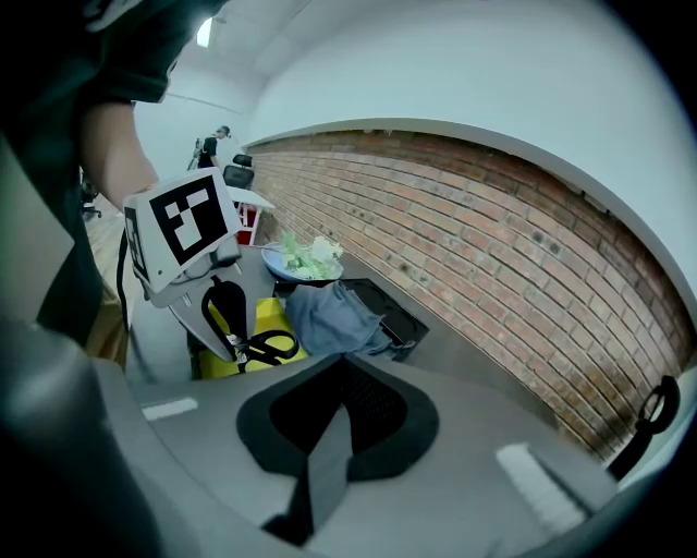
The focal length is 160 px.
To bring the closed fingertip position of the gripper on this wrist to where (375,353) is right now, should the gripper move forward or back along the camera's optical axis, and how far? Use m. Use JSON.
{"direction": "forward", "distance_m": 0.124}

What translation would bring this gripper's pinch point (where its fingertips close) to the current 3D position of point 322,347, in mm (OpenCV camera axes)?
(-23, 38, 86)

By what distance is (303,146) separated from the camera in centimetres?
123.2

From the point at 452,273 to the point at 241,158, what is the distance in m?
3.157

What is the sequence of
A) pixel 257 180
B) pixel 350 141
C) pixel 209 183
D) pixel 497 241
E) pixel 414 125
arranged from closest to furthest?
pixel 209 183 < pixel 497 241 < pixel 414 125 < pixel 350 141 < pixel 257 180

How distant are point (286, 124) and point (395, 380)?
2008 millimetres

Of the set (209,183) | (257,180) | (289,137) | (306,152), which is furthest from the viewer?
(257,180)

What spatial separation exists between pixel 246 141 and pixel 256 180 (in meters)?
1.156

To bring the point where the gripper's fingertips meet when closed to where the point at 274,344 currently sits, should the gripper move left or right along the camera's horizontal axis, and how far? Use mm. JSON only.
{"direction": "left", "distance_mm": 110}

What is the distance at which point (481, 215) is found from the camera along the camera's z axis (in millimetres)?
495

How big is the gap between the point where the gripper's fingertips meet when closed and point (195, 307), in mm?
143

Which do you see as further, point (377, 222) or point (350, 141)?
point (350, 141)

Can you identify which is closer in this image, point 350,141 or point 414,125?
point 414,125

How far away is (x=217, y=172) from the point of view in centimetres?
9.8

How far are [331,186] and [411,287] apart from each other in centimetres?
80.6

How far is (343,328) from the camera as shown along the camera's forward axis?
0.765ft

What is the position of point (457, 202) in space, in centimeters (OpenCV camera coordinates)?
(43.8, -28.3, 54.9)

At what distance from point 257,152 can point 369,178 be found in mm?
2552

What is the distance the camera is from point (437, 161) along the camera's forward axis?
58.0cm

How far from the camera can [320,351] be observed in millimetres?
186

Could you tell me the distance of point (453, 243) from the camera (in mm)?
575

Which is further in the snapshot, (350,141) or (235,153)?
(235,153)

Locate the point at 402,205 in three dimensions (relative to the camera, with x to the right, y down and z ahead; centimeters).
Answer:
(25.7, -31.7, 71.0)

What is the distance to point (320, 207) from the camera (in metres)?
1.092

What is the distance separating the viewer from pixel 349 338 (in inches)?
8.51

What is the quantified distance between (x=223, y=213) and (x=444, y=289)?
706 mm

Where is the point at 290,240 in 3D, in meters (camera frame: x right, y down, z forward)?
(-0.167, -0.099, 0.468)
